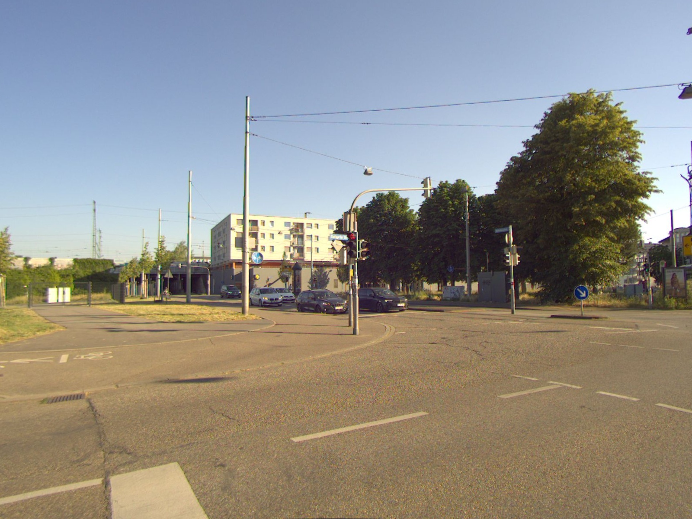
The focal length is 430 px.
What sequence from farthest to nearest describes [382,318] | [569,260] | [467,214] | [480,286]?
[467,214], [480,286], [569,260], [382,318]

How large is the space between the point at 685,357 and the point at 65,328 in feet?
53.6

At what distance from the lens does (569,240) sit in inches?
1256

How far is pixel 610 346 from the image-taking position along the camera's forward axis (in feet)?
30.4

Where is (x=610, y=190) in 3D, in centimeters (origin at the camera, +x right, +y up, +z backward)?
(1861, 462, -3041)

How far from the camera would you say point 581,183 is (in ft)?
102

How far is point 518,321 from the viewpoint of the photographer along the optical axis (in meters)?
15.2

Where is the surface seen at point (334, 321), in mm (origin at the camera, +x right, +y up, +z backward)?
(-455, -2292, -16266)

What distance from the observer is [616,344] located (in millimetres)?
9511

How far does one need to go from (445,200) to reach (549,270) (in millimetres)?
16812

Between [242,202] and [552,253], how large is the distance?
25239 mm

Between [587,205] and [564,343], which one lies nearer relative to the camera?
[564,343]

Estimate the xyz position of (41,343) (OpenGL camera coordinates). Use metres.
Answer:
(-7.72, -2.04, -10.63)

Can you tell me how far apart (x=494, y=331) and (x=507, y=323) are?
8.11 ft

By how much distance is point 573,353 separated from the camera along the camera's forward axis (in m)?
8.62

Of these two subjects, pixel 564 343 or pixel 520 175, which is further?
pixel 520 175

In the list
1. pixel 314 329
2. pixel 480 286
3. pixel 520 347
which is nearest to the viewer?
pixel 520 347

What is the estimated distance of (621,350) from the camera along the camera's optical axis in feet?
28.5

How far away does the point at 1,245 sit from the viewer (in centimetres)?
2976

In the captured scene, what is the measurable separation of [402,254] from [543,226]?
73.7 ft

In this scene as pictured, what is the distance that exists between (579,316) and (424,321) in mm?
5828

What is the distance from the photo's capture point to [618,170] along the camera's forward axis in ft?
98.6

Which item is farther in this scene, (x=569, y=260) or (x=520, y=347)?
(x=569, y=260)
